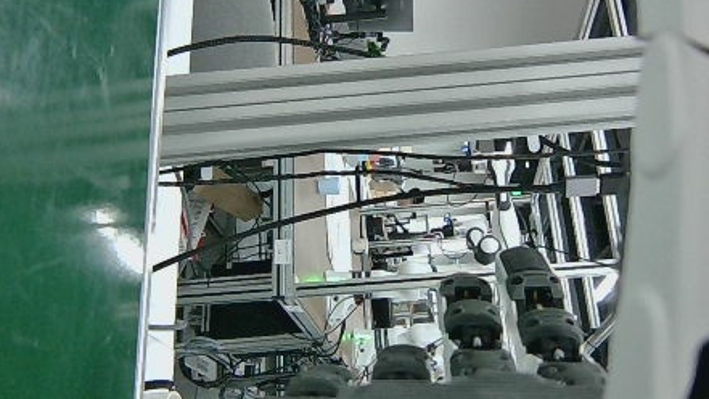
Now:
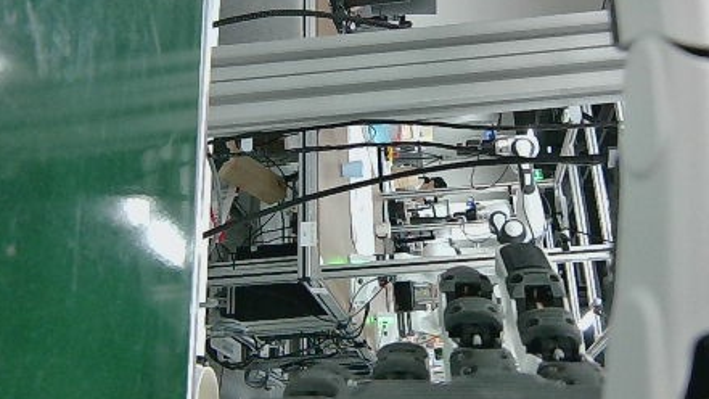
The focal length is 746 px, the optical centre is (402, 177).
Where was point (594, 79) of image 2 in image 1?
[550, 110]
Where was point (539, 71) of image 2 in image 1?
[496, 101]
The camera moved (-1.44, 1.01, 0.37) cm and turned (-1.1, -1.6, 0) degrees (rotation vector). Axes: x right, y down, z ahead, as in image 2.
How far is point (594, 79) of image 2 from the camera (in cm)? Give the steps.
Match in image 1: (550, 110)
Lens distortion: small
Without the rotation = (550, 110) rotated by (1.1, 1.6, 0) degrees = (572, 95)
Parallax in x = 572 − 594 = -22 px
Pixels from centre = 572 − 402 = 170 px
Depth = (focal length × move right − pixels from centre × move ahead) / parallax = (746 × (-1.44) − 170 × 0.37) / (-22) = (-1074.24 − 62.9) / (-22) = -1137.14 / (-22) = 51.7 cm
